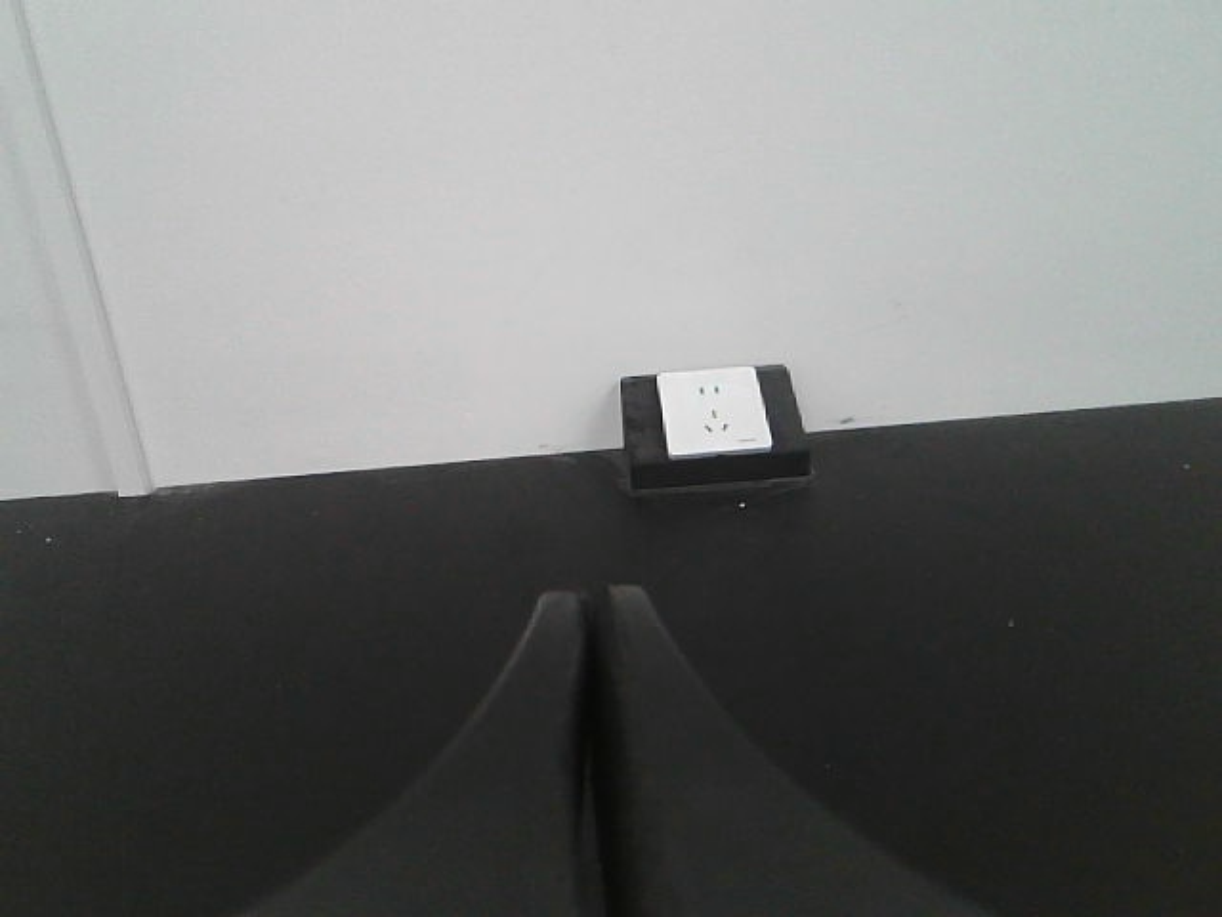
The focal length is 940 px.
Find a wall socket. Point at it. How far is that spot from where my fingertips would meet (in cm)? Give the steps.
Where the fingertips would meet: at (592, 649), depth ≈ 12.0 cm
Wall socket: at (715, 415), depth ≈ 77.9 cm
Forward = object depth − fingertip depth = 77.9 − 12.0 = 65.9 cm
Right of the fingertips ≈ 10.4 cm
Down from the fingertips ≈ -3.0 cm
Straight-line distance = √(forward² + right² + down²) = √(65.9² + 10.4² + (-3.0)²) = 66.8 cm
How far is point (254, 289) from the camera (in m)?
0.77
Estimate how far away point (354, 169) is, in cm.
74.0
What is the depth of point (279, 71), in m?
0.71
